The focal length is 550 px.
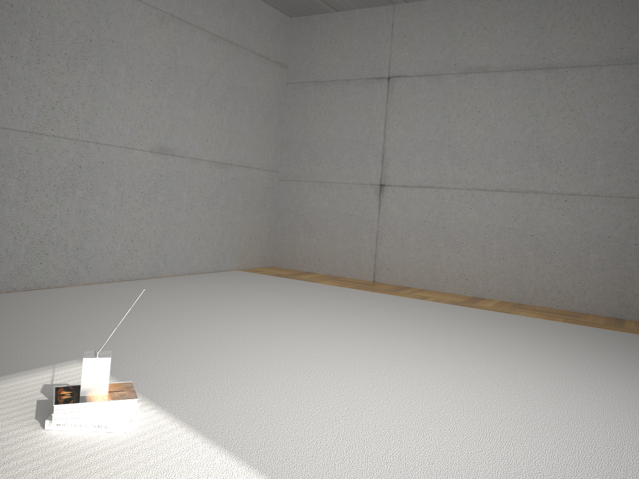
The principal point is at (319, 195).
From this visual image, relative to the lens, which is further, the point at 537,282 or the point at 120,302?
the point at 537,282

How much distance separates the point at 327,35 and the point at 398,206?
2280 millimetres

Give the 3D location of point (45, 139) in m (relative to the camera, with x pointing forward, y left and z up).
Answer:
(4.22, 2.10, 0.43)

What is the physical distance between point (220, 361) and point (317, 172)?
13.4ft

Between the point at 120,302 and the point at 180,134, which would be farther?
the point at 180,134

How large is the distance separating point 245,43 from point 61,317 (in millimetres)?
3830

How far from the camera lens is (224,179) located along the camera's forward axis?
238 inches

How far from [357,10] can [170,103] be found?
8.46 feet

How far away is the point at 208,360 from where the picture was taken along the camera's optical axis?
8.93ft

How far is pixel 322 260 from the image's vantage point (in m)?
6.54

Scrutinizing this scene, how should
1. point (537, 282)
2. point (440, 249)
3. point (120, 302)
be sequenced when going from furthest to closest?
point (440, 249), point (537, 282), point (120, 302)

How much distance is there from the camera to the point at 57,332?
3.03m

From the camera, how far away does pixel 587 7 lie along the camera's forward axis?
5.23 metres

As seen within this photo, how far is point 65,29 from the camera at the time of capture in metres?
4.32

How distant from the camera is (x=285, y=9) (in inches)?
263

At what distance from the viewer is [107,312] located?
3612mm

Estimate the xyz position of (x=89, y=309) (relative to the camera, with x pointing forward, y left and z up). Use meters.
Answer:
(3.67, 1.53, -0.76)

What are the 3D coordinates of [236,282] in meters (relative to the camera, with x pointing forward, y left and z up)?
(5.33, 0.81, -0.85)

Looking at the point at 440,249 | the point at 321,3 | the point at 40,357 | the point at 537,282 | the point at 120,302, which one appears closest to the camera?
the point at 40,357

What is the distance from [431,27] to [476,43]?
0.54 m

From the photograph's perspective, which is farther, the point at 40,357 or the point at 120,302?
the point at 120,302

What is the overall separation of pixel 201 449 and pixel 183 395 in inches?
19.7

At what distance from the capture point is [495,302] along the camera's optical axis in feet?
17.6
